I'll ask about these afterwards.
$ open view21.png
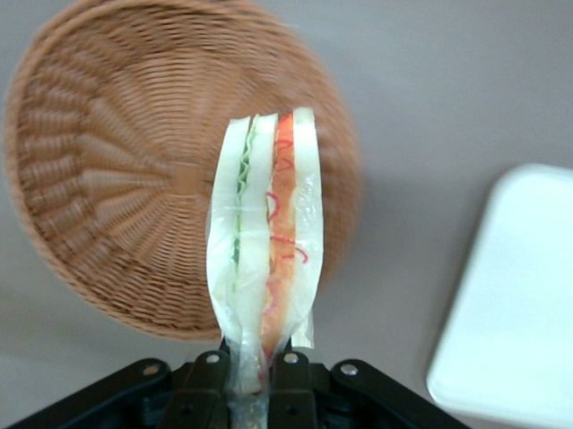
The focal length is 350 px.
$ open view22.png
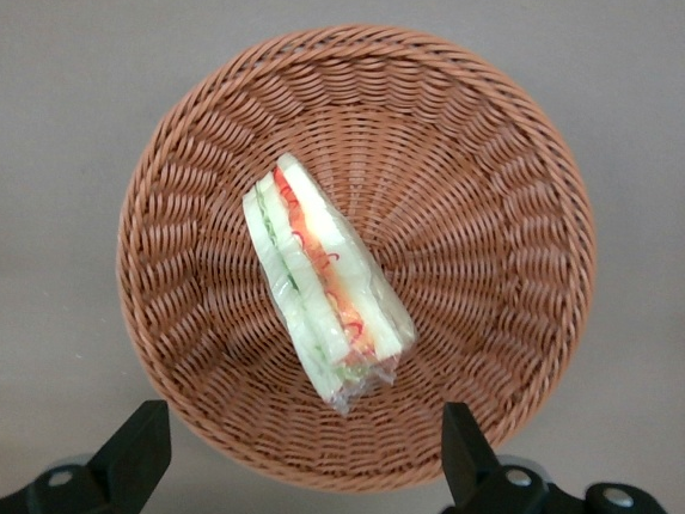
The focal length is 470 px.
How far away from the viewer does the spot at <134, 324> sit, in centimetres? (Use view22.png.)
29

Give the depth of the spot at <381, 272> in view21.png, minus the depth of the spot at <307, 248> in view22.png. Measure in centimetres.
10

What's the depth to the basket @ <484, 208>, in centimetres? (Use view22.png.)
31

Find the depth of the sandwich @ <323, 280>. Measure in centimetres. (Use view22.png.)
24

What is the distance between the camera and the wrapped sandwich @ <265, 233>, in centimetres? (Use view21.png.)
14

